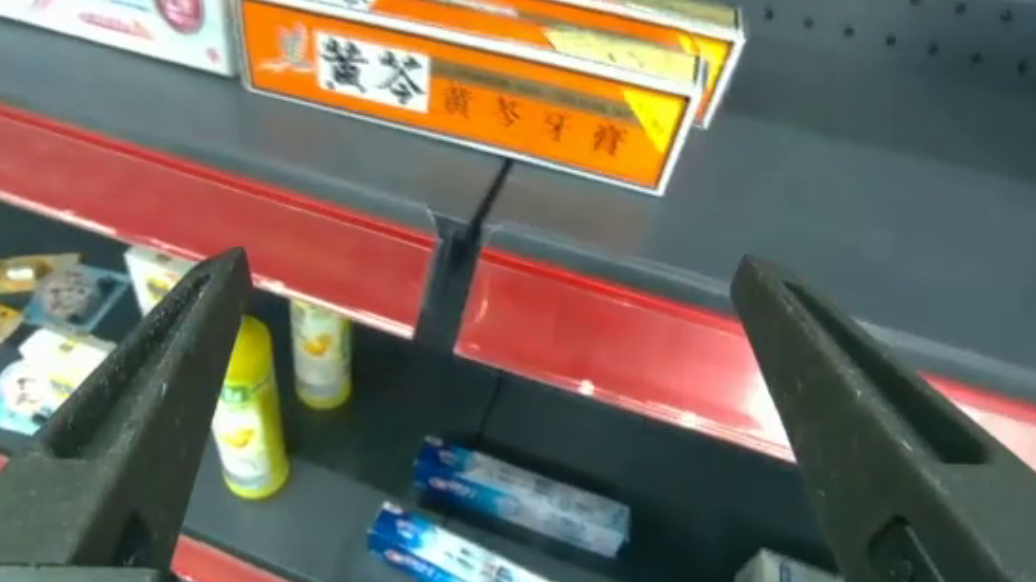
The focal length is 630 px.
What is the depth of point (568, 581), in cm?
55.9
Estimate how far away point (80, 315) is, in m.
0.711
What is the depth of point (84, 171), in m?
0.261
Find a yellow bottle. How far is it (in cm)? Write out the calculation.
Pixel: (325, 397)
Edge pixels: (293, 354), (350, 354)
Size in the image = 350 − 293 = 57 px
Physical size ≈ 5.4 cm
Depth = focal length × physical size ÷ size in the image = 630 × 5.4 ÷ 57 = 59.7 cm
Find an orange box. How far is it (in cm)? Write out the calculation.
Pixel: (494, 82)
Edge pixels: (236, 14), (687, 127)
Size in the image = √((687 − 236)² + (127 − 14)²) = 465 px
Physical size ≈ 19.1 cm
Depth = focal length × physical size ÷ size in the image = 630 × 19.1 ÷ 465 = 25.9 cm
